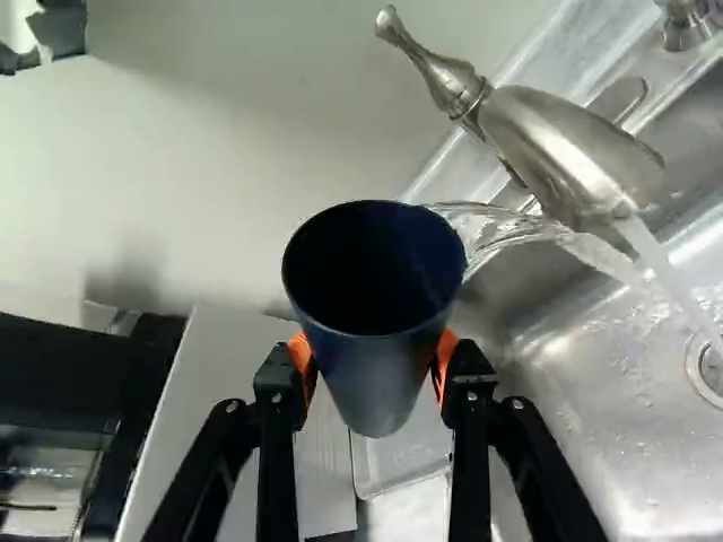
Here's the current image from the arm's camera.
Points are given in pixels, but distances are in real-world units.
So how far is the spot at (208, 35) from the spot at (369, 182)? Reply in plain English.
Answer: roughly 10.2 inches
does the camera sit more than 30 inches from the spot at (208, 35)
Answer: no
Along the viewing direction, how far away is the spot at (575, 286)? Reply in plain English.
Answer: Looks like 17.2 inches.
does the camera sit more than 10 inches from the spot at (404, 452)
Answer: yes
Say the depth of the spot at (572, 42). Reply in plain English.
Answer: About 12.7 inches from the camera.
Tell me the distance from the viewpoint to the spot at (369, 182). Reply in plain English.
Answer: That's 17.6 inches.
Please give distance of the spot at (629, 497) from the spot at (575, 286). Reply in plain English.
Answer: Estimated: 11.4 inches.
